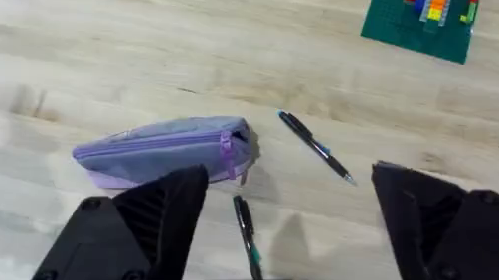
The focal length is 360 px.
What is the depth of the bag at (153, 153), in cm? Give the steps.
Physical span ≈ 21.2 cm
Opposite edges: (74, 159), (253, 146)
Apparent span = √((253 − 74)² + (159 − 146)²) = 179 px
Depth = focal length × physical span / apparent span = 360 × 21.2 / 179 = 42.6 cm
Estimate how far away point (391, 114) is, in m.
0.52
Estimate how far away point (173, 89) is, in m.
0.55
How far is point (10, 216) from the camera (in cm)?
49.9
